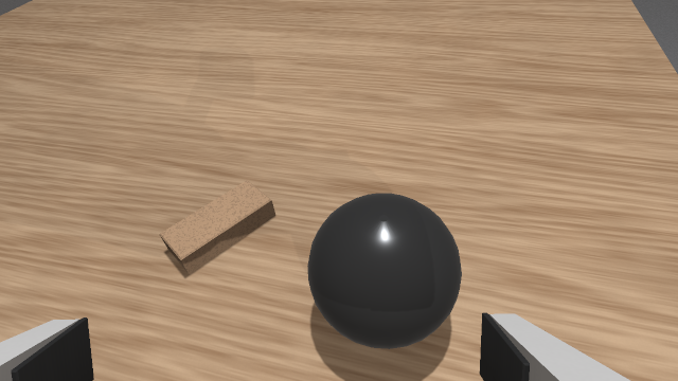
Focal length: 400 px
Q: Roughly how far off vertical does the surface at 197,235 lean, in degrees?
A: 90
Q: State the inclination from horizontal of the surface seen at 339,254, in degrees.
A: 37
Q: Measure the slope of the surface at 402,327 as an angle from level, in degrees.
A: 77
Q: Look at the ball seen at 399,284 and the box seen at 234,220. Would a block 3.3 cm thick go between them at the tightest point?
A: yes
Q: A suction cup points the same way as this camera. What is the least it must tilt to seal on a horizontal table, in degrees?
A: 46
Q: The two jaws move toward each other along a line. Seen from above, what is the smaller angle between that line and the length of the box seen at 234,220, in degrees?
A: 43
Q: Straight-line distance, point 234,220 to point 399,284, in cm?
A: 11.9
